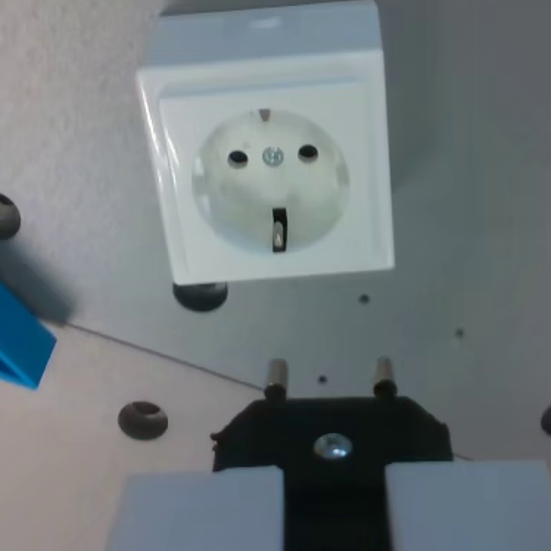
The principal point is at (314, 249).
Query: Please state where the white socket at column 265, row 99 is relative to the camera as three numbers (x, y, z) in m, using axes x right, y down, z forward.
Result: (-0.011, -0.035, 0.218)
